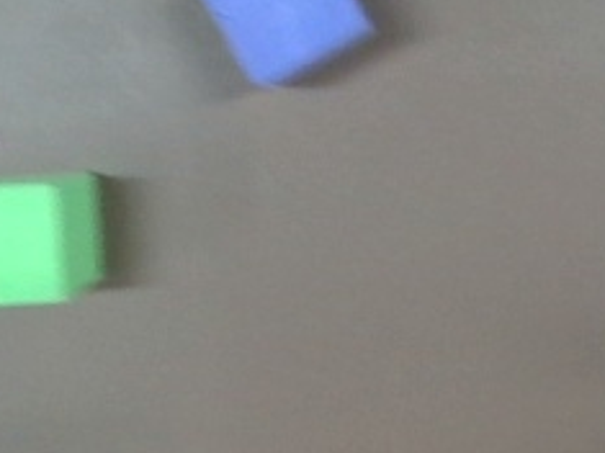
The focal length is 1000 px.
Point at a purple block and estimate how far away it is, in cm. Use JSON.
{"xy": [287, 11], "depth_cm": 46.9}
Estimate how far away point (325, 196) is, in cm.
54.3
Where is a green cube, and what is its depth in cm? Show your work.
Pixel: (19, 240)
Edge pixels: (16, 178), (26, 303)
Size in the image = √((26 − 16)² + (303 − 178)²) = 125 px
Actual size ≈ 6.2 cm
Distance from the camera = focal length × actual size / size in the image = 1000 × 6.2 / 125 = 49.6 cm
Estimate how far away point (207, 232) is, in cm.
54.9
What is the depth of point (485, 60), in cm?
52.8
